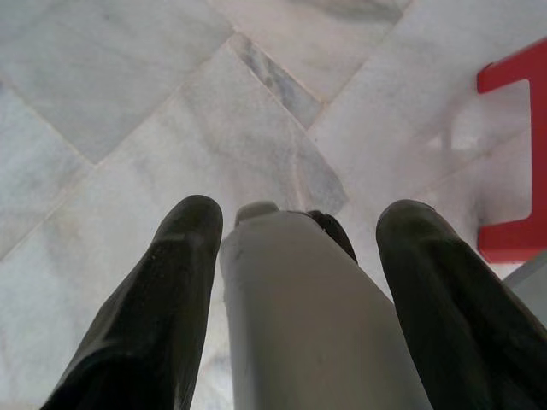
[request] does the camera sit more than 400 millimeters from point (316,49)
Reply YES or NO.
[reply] YES
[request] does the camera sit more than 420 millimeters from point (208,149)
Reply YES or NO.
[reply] YES
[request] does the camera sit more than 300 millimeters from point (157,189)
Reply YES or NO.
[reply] YES
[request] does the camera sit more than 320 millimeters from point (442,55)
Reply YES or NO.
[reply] YES
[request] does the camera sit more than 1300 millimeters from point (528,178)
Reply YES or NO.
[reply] NO
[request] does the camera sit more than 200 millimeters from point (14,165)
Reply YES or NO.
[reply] YES
